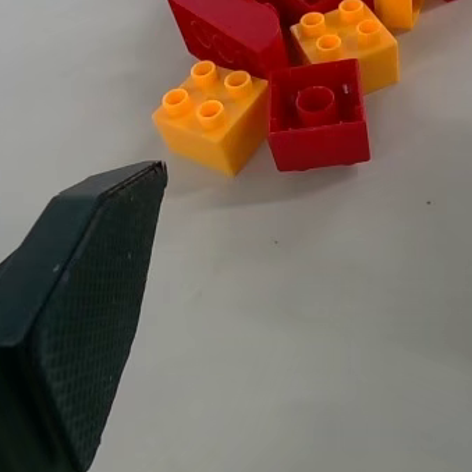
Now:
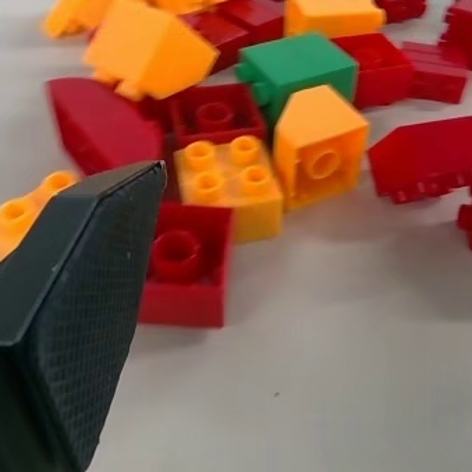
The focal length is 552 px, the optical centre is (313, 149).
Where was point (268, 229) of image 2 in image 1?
[389, 74]
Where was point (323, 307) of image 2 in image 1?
[455, 131]
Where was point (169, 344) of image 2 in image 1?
[326, 182]
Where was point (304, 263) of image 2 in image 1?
[428, 101]
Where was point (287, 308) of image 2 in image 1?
[422, 138]
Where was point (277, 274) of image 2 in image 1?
[406, 114]
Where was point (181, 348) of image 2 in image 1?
[338, 183]
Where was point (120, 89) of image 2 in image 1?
out of view
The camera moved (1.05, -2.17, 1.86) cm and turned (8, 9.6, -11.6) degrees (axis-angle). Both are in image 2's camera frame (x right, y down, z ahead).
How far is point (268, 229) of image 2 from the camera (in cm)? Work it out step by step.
Same point in image 1: (389, 74)
Lens distortion: small
Without the rotation = (389, 74) rotated by (-8, -9.6, 11.6) degrees = (302, 159)
Disparity in y = 159 − 229 = -70 px
Pixels from centre = 159 − 149 = 10 px
Depth = (focal length × move down − pixels from centre × move ahead) ÷ disparity = (552 × (-2.17) − 10 × 1.86) ÷ (-70) = (-1197.84 − 18.6) ÷ (-70) = -1216.44 ÷ (-70) = 17.4 cm
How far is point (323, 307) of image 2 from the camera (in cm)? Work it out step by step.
Same point in image 1: (455, 131)
Lens distortion: small
Without the rotation = (455, 131) rotated by (-8, -9.6, 11.6) degrees = (354, 227)
Disparity in y = 227 − 307 = -80 px
Pixels from centre = 227 − 149 = 78 px
Depth = (focal length × move down − pixels from centre × move ahead) ÷ disparity = (552 × (-2.17) − 78 × 1.86) ÷ (-80) = (-1197.84 − 145.08) ÷ (-80) = -1342.92 ÷ (-80) = 16.8 cm
